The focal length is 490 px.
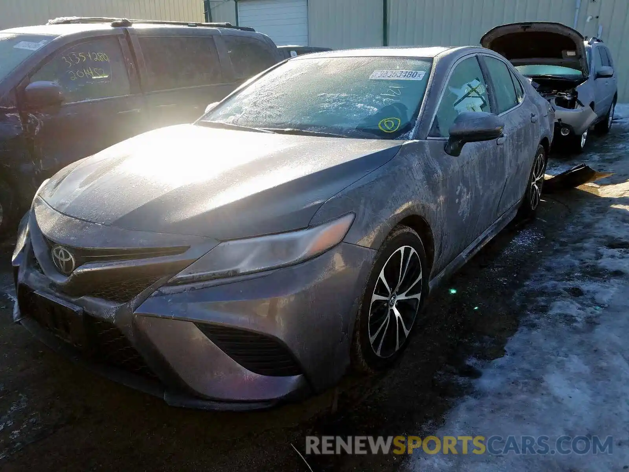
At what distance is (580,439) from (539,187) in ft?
10.1

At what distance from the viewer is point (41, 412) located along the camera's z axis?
216 centimetres

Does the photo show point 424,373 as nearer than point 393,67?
Yes

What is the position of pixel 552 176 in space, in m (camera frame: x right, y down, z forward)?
(2.96, -0.74, 6.02)

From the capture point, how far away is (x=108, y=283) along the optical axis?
1.84 metres

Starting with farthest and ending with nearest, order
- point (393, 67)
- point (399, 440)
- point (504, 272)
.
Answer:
point (504, 272) → point (393, 67) → point (399, 440)

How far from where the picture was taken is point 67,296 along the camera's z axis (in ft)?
6.33

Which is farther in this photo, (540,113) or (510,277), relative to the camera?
(540,113)

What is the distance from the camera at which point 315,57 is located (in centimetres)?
345

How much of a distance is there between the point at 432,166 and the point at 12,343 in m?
2.47

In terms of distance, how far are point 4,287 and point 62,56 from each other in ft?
6.69

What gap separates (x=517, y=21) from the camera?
1184cm

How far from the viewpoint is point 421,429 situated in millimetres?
2043

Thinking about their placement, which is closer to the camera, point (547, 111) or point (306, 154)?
point (306, 154)

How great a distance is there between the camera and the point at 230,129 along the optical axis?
2979mm

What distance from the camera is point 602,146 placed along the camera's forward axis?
7.75 meters

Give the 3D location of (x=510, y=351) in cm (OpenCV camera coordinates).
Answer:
(103, 61, 256)

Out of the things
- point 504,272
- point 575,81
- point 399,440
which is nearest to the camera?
point 399,440

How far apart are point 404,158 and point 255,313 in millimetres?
1112

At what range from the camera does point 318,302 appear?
72.3 inches

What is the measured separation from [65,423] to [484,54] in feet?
11.4

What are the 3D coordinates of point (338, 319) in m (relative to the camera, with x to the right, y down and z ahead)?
(0.09, 0.33, 1.93)

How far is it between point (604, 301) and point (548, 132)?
207 centimetres
